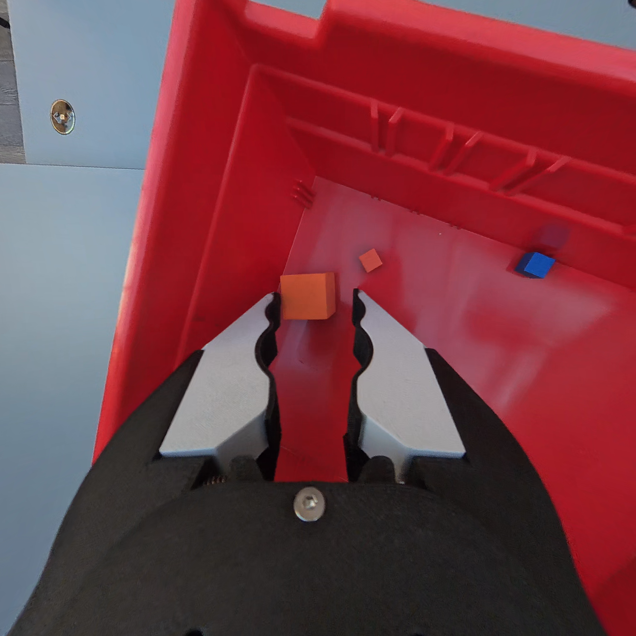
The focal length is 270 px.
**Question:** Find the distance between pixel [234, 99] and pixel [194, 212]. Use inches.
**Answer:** Approximately 1.4 in.

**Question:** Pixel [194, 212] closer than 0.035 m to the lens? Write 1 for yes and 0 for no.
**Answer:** 0

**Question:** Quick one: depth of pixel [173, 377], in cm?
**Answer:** Roughly 8.3 cm.

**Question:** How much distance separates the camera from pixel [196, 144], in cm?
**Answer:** I'd estimate 7.7 cm.

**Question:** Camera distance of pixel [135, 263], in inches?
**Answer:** Roughly 3.1 in from the viewpoint.

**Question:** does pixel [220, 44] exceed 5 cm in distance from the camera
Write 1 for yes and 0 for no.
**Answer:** 1

